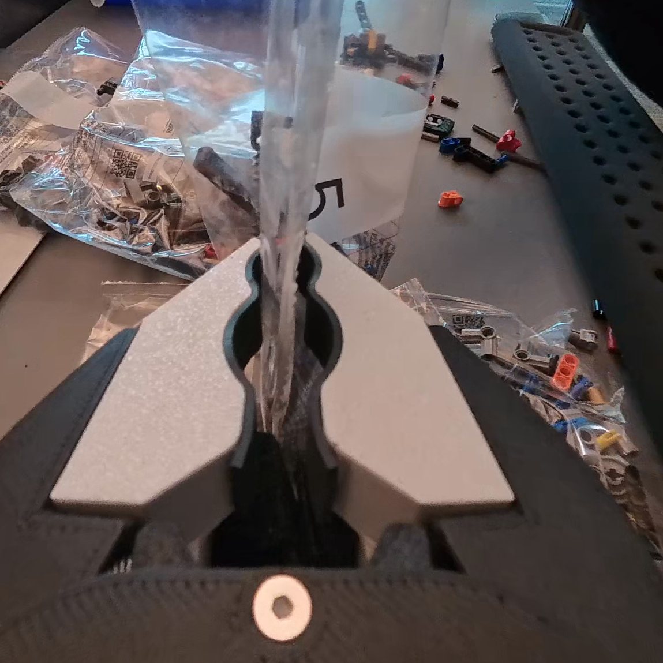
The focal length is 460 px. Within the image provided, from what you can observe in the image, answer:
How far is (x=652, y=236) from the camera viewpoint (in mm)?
282

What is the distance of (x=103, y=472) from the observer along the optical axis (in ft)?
0.22

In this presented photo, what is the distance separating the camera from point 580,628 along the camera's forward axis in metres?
0.06

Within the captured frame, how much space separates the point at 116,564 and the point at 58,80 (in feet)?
1.37

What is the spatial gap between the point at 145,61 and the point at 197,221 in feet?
0.45

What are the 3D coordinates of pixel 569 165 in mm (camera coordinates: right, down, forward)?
(162, -117, 327)

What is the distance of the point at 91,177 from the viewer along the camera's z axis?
0.800ft

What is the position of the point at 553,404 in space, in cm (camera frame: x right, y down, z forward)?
(9.9, 3.0, 22.8)

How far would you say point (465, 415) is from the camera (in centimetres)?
8.0

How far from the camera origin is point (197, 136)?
227 mm

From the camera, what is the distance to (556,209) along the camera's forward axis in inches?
12.96

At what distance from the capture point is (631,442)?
0.22 m

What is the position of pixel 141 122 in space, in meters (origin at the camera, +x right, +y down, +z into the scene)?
(-0.126, -0.140, 0.282)

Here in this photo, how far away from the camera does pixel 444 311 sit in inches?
10.28
